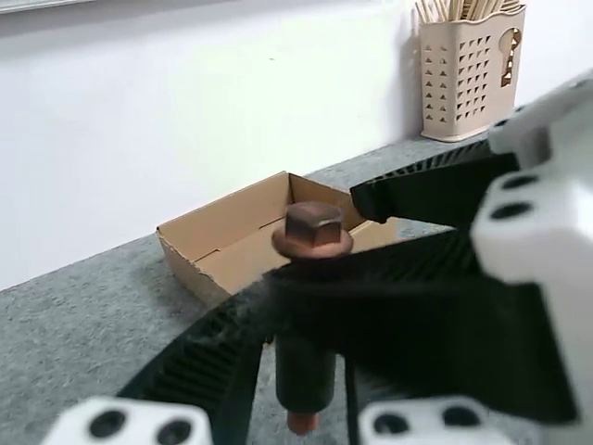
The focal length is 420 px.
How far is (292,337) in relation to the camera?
0.12m

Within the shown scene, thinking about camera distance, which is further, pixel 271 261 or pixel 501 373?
pixel 271 261

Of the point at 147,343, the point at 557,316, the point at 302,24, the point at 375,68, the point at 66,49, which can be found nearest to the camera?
the point at 557,316

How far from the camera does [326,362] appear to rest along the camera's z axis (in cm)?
12.2

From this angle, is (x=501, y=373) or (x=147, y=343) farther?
(x=147, y=343)

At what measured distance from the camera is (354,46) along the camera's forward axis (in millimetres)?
566

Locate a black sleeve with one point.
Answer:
(305, 372)

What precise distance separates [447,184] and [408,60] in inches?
21.79

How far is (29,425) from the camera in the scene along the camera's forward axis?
0.871ft

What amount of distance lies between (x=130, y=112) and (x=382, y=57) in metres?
0.36

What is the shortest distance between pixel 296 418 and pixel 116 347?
0.24m

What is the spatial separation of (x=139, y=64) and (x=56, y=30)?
7.6 cm

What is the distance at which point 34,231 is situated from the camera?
423mm

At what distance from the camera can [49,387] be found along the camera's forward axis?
0.967ft

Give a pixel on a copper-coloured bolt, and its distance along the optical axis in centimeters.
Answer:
[314,231], 10.8 centimeters

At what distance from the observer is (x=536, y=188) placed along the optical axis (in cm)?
8.1

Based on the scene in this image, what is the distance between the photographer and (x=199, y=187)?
1.662ft

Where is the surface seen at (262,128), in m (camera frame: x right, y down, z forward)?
(-0.042, -0.120, 0.528)

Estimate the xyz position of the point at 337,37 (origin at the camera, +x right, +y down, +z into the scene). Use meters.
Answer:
(0.055, -0.242, 0.546)
